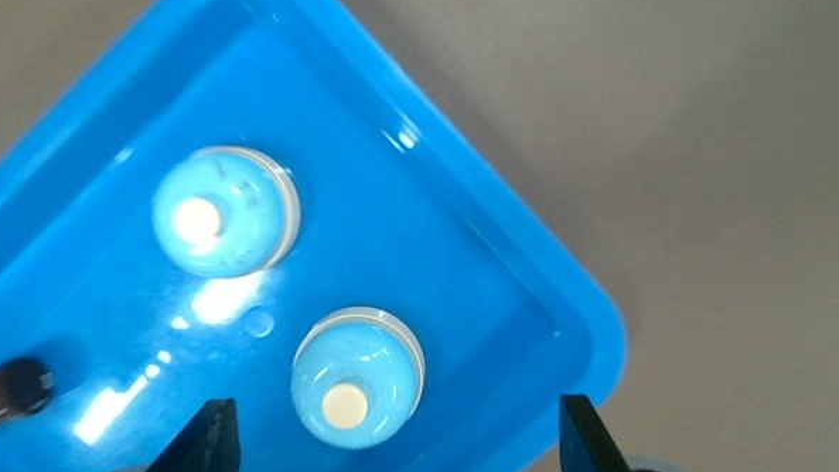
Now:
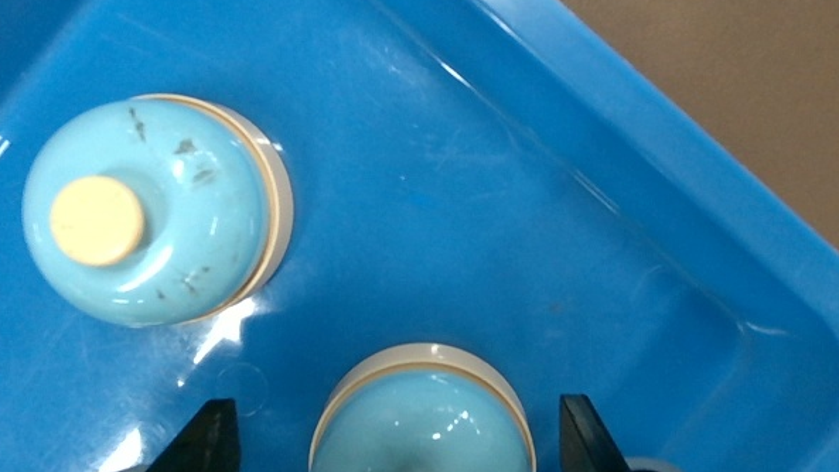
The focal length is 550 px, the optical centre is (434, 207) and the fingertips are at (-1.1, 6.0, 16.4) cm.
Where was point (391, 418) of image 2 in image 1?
[340, 345]
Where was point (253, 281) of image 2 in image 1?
[273, 260]
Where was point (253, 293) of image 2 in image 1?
[271, 266]
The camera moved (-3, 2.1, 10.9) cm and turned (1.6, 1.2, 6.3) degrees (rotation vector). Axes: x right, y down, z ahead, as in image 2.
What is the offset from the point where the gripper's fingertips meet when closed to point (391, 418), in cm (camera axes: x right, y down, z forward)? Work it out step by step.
Match in image 1: (340, 345)
Lens distortion: small
Corrected for the turn = (340, 345) rotated by (-1.6, -1.2, -6.3) degrees = (344, 372)
Disparity in x = 344 − 391 = -47 px
Pixels from centre = 344 − 434 = -90 px
Depth = (focal length × move right − pixels from centre × move ahead) ÷ disparity = (550 × (-3) − (-90) × 10.9) ÷ (-47) = (-1650 − (-981)) ÷ (-47) = -669 ÷ (-47) = 14.2 cm
Right of the camera = (x − centre x) × depth ÷ focal length = (391 − 434) × 14.2 ÷ 550 = -1.1 cm
Down from the camera = (y − centre y) × depth ÷ focal length = (418 − 207) × 14.2 ÷ 550 = 5.4 cm
Offset = (right, down, depth) − fingertips = (-1.1, 5.4, 14.2) − (-1.1, 6.0, 16.4) = (0.0, -0.6, -2.2) cm
Between the fingers? yes
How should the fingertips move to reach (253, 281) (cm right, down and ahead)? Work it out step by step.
Match in image 1: (273, 260)
Lens distortion: small, but the point shifts too little to triangulate reliably
Depth ≈ 14.6 cm
Right of the camera = (x − centre x) × depth ÷ focal length = (253 − 434) × 14.6 ÷ 550 = -4.8 cm
Down from the camera = (y − centre y) × depth ÷ focal length = (281 − 207) × 14.6 ÷ 550 = 2.0 cm
Offset = (right, down, depth) − fingertips = (-4.8, 2.0, 14.6) − (-1.1, 6.0, 16.4) = (-3.7, -4.0, -1.8) cm
Between the fingers? no
